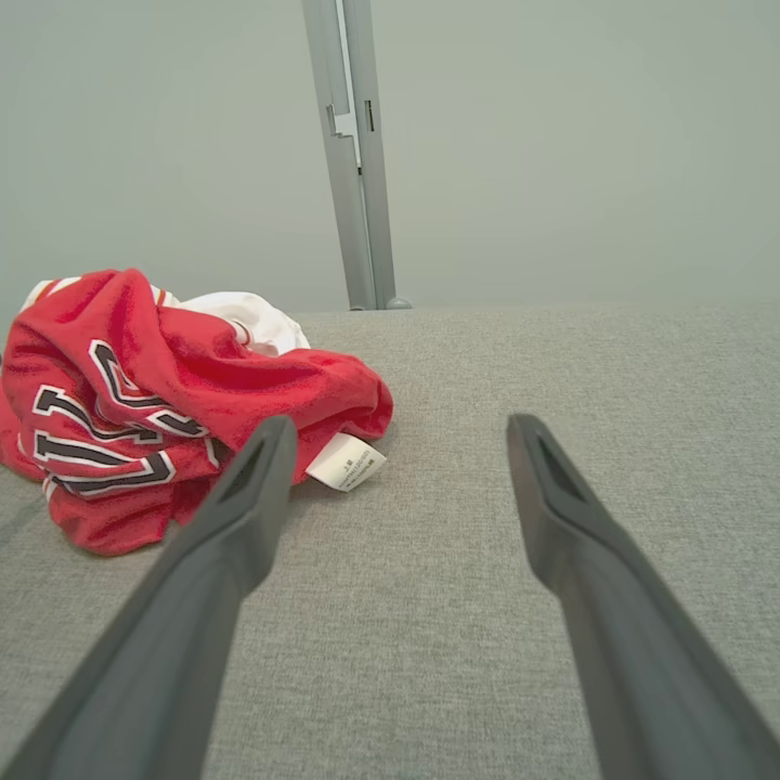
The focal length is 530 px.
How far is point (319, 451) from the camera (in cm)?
25.1
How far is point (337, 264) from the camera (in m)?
0.761
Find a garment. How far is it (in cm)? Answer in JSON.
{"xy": [133, 393], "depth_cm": 23.3}
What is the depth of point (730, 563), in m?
0.211
